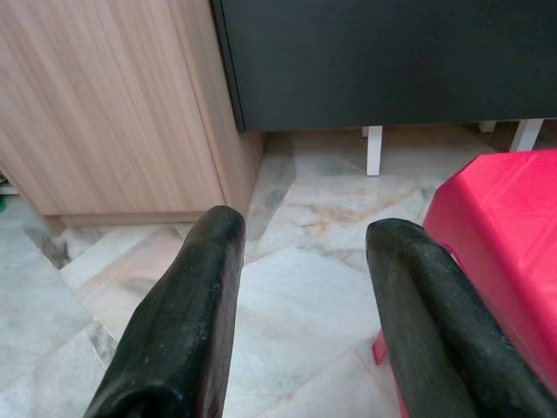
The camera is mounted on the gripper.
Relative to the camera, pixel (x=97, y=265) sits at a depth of 0.932 meters.
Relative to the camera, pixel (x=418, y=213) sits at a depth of 0.953 meters.
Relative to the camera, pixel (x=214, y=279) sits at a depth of 0.067 meters.
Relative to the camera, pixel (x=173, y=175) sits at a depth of 0.848 meters.
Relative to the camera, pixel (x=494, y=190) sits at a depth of 0.314 meters.
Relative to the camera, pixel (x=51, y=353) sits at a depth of 0.749 meters.
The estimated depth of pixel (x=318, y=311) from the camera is 0.757 meters.
